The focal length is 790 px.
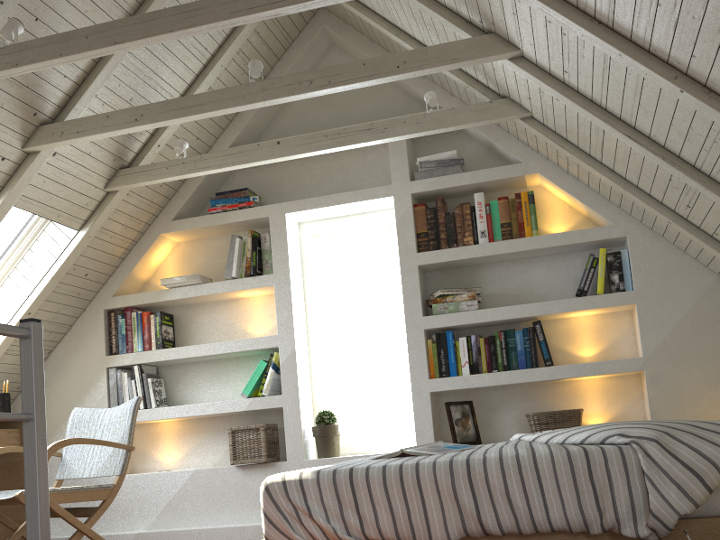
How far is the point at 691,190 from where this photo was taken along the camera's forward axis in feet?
9.78

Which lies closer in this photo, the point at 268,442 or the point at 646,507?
the point at 646,507

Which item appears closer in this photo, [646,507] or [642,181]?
[646,507]

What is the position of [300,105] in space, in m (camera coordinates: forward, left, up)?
(4.67, 0.34, 0.93)

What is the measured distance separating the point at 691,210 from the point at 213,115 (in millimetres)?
1958

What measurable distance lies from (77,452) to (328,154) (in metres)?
2.10

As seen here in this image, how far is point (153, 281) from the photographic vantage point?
472 centimetres

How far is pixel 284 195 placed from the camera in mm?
4590

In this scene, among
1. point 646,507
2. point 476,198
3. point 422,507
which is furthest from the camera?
point 476,198

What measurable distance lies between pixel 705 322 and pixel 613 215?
671 millimetres

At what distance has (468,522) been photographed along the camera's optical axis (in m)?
1.99

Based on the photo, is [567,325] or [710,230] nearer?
[710,230]

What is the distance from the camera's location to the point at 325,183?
454cm

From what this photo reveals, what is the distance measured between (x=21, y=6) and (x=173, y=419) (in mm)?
2263

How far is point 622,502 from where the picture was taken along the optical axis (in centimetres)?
188

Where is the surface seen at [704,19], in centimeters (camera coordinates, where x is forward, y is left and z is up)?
(194, -82, 59)

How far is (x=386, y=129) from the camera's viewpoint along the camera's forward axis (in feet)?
12.1

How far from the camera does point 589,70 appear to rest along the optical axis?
2691mm

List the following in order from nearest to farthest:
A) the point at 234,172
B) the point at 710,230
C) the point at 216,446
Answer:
the point at 710,230
the point at 216,446
the point at 234,172

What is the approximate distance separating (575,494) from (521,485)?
5.2 inches

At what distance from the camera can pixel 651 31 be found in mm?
2170

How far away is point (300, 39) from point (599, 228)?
194 cm

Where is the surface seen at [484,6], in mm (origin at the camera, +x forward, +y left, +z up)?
(2850, -436, 908)
